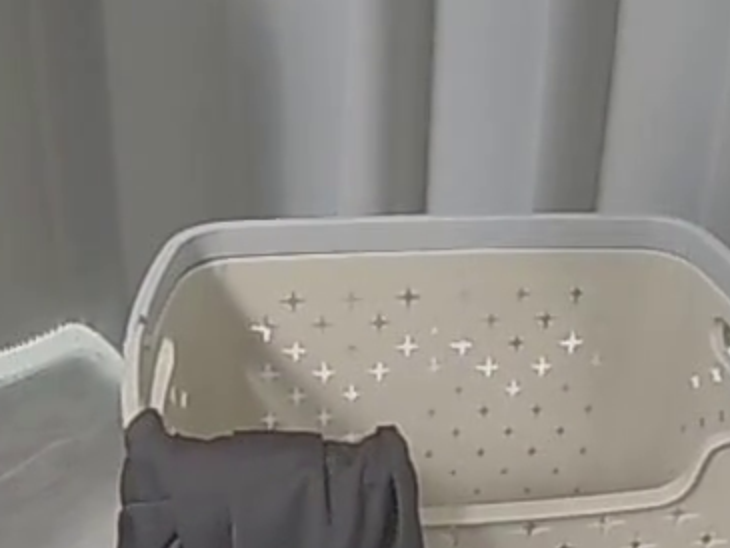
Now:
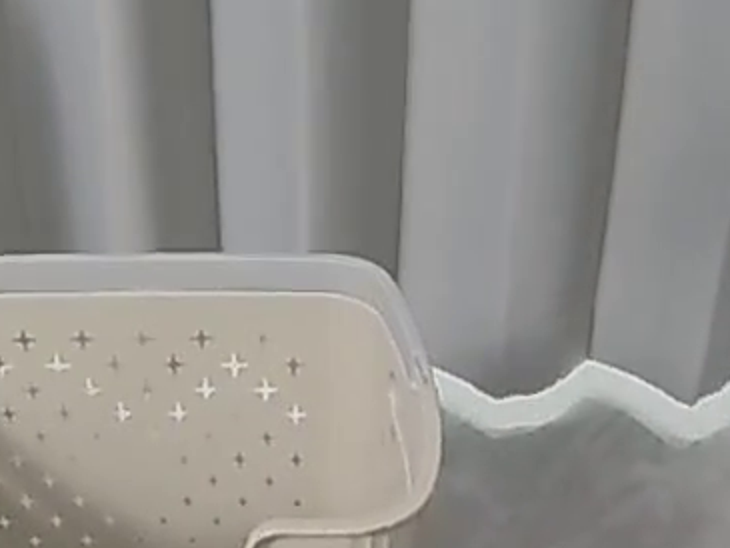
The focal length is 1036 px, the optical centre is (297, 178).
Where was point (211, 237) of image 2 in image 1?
[417, 213]
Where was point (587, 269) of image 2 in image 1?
out of view
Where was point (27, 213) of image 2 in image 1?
[235, 191]
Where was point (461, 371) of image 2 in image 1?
hidden
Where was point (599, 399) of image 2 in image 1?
out of view
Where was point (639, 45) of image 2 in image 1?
out of view
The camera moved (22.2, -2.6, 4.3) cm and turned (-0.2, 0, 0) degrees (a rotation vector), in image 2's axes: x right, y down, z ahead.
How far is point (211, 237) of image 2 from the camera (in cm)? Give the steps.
Match in image 1: (417, 213)
Lens distortion: small
With the camera's turn undone = (417, 213) rotated by (0.2, 0, 0) degrees = (417, 209)
Disparity in x = 417 - 211 = 206 px
Pixels from centre = 417 - 297 = 120 px
Depth = (focal length · move right - pixels from centre · move ahead) / disparity = (1036 · 22.2 - 120 · 4.3) / 206 = (22999.2 - 516) / 206 = 22483.2 / 206 = 109.1 cm
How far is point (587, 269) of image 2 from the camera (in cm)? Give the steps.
Match in image 1: out of view, so can't triangulate
Estimated depth ≈ 105.0 cm
